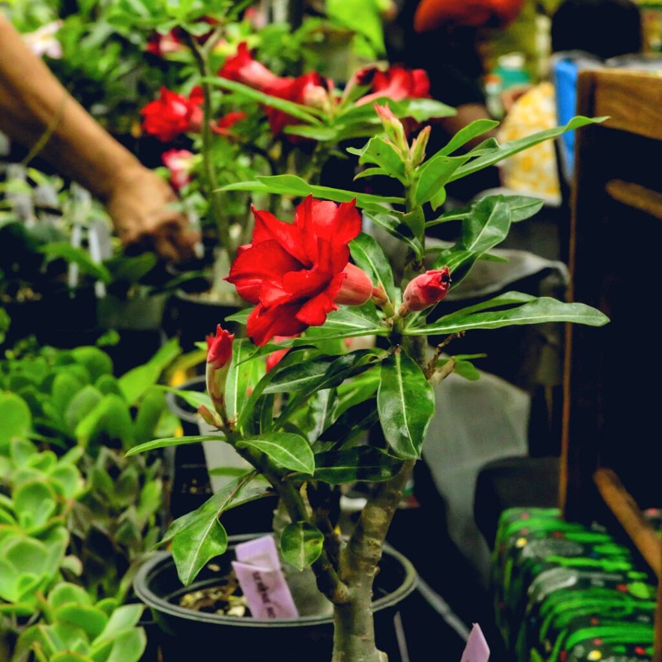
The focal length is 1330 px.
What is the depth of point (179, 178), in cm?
142.2
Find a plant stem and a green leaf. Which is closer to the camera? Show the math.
Plant stem: at (207, 152), depth ~ 111.1 cm
Green leaf: at (515, 319), depth ~ 68.7 cm
Depths: 68.7 < 111.1
Closer to the camera: green leaf
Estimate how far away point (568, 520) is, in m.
1.089
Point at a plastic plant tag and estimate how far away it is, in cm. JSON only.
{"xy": [264, 580], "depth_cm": 83.1}
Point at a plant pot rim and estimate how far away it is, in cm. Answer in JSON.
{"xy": [258, 623], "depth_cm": 80.0}
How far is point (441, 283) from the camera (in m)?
0.661
